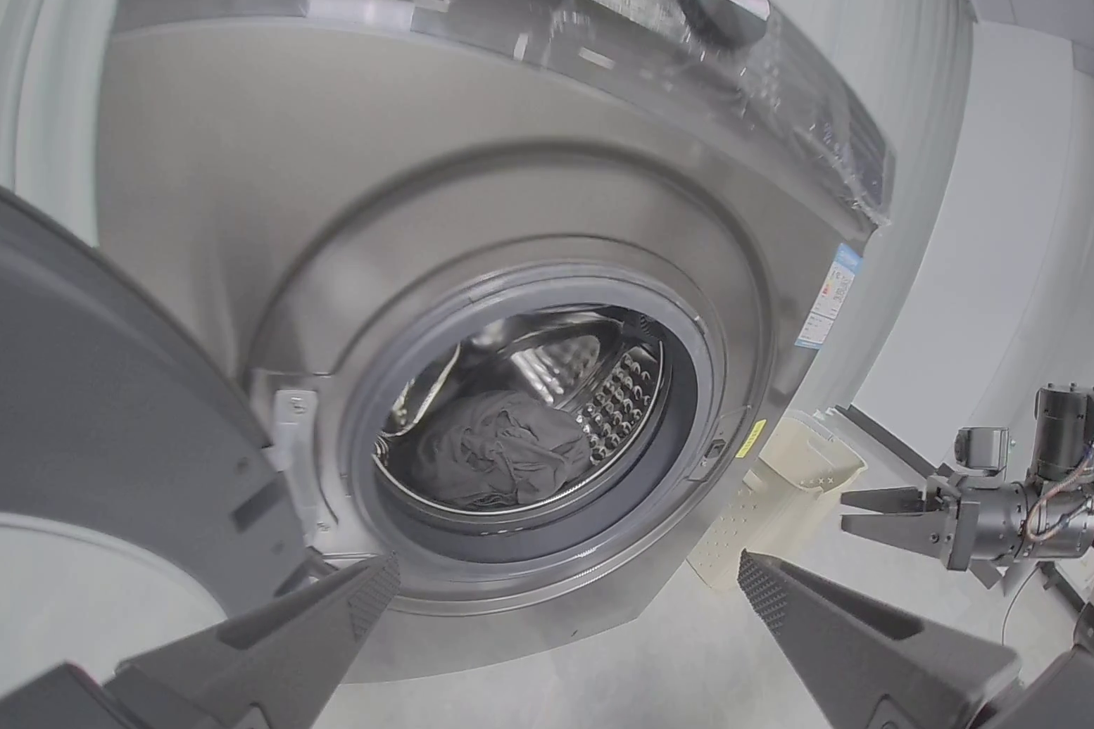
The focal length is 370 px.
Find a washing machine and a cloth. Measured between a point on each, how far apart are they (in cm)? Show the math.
Washing machine: at (442, 126), depth ≈ 13.1 cm
Cloth: at (498, 449), depth ≈ 44.2 cm
Difference across the image ≈ 19.8 cm
Depth difference = 44.2 - 13.1 = 31.1 cm
Total distance = sqrt(difference across the image^2 + depth difference^2) = sqrt(19.8^2 + 31.1^2) = 36.9 cm
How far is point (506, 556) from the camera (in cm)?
36.3
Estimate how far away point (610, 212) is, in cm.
18.9
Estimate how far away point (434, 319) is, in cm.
18.3
